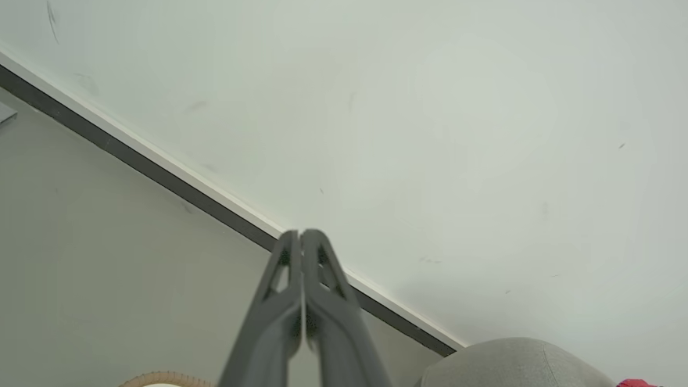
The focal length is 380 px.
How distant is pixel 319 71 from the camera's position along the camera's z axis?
2.055 feet

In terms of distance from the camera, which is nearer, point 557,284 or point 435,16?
point 435,16

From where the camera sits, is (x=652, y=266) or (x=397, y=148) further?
(x=652, y=266)

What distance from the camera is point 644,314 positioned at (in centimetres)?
91.8

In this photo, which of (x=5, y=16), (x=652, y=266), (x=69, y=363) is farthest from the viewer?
(x=652, y=266)

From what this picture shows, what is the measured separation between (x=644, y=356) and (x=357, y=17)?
1.07 m

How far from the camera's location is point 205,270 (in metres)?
0.68

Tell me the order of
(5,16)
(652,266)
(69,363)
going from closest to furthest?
(69,363) < (5,16) < (652,266)

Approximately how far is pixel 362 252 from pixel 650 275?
1.971ft

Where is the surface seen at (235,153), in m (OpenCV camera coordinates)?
(-0.203, -0.075, 0.705)

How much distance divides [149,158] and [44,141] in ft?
0.59

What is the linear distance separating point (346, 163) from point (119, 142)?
1.421 ft

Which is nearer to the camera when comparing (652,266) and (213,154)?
(213,154)

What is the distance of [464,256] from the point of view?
0.84 metres

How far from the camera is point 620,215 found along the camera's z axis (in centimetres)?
77.6

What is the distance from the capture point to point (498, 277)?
2.857 feet

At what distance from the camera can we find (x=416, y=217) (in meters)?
0.78

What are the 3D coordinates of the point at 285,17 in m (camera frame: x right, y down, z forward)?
(-0.088, -0.266, 0.581)

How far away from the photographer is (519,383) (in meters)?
0.58

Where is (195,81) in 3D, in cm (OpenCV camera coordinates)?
(-25.1, -19.1, 63.0)

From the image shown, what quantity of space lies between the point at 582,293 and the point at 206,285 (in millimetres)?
803

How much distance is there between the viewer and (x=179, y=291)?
0.61 metres

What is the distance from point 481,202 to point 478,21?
0.33 meters
